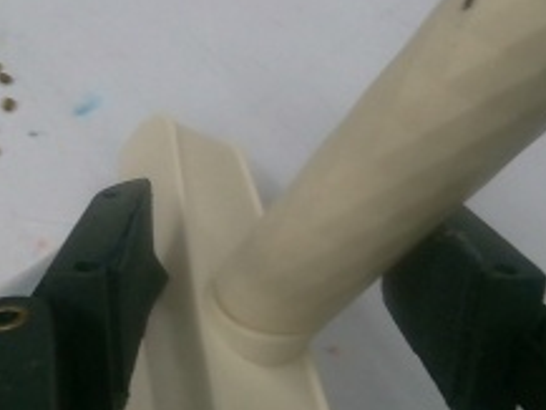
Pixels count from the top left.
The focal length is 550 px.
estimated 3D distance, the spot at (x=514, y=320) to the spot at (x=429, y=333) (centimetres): 1.5
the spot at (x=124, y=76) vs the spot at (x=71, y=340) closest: spot at (x=71, y=340)
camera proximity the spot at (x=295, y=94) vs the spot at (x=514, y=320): spot at (x=514, y=320)
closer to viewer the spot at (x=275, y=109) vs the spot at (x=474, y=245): spot at (x=474, y=245)
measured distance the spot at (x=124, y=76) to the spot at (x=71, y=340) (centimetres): 16.4
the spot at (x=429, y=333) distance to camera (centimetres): 8.7
